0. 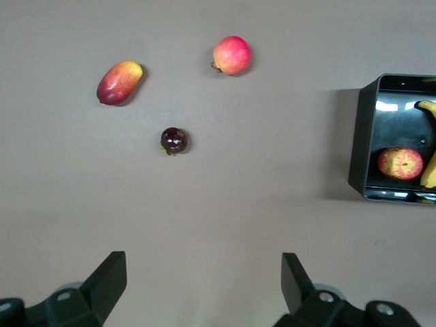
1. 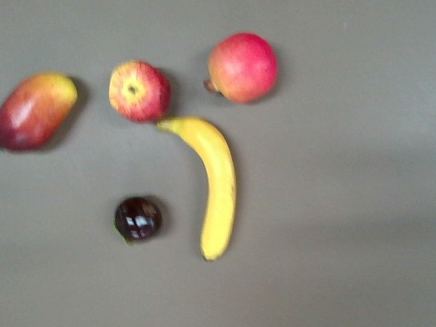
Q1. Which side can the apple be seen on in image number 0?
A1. right

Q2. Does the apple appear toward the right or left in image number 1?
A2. left

